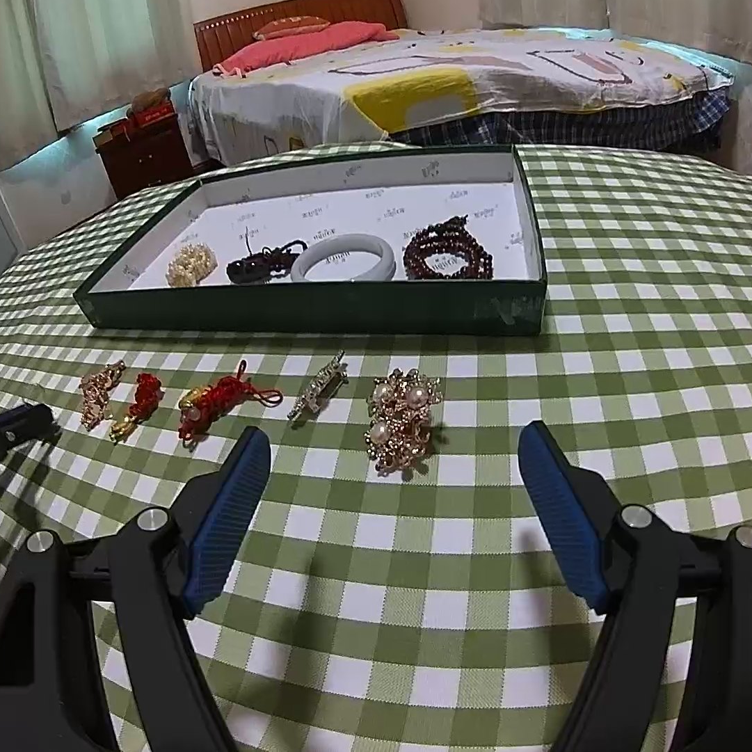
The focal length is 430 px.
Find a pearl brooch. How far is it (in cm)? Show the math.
Position in the image: (403, 415)
Endpoints: (370, 419), (435, 425)
Size in the image = √((435 - 370)² + (425 - 419)²) = 65 px
Real size ≈ 2.8 cm
Depth = focal length × real size / size in the image = 430 × 2.8 / 65 = 18.5 cm
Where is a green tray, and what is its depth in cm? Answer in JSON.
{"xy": [337, 311], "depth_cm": 22.7}
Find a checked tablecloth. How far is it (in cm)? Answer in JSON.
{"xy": [719, 370], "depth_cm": 17.2}
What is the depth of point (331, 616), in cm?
12.3
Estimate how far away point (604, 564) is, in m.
0.063
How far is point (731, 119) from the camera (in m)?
1.060
